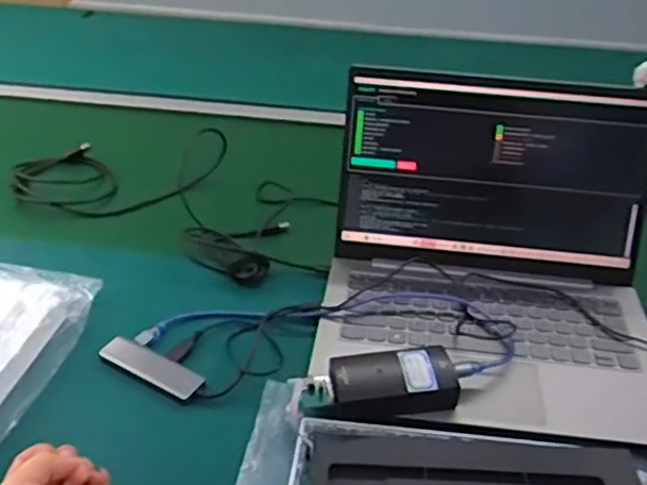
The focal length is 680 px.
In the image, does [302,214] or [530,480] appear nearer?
[530,480]

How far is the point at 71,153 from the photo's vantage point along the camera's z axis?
96.0 cm

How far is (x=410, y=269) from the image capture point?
0.721 m

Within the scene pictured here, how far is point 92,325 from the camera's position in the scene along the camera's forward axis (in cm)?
67.7

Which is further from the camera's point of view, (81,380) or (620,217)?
(620,217)

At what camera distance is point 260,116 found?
42.41 inches

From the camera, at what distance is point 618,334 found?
62.6 centimetres

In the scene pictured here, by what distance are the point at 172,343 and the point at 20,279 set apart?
0.166 m

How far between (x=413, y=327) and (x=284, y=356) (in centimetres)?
12.6

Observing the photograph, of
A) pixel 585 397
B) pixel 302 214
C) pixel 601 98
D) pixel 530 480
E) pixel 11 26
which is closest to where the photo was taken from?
pixel 530 480

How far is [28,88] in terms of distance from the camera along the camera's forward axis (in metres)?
1.166

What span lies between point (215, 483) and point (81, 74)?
1212mm

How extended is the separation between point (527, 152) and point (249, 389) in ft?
1.161

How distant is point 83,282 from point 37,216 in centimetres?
21.3

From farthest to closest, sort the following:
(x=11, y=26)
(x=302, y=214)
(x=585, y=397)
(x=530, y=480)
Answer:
(x=11, y=26), (x=302, y=214), (x=585, y=397), (x=530, y=480)

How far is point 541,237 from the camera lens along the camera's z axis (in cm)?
70.8

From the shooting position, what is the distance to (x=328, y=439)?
545mm

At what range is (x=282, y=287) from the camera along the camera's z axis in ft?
2.338

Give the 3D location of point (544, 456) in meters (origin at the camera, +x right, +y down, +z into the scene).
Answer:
(0.172, 0.167, 0.523)

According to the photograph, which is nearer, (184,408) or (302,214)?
(184,408)

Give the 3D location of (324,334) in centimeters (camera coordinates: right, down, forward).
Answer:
(0.1, 8.7, 64.6)

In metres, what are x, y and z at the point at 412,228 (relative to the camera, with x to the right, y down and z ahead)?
(0.095, -0.015, 0.725)

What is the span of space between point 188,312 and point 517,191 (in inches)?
14.09
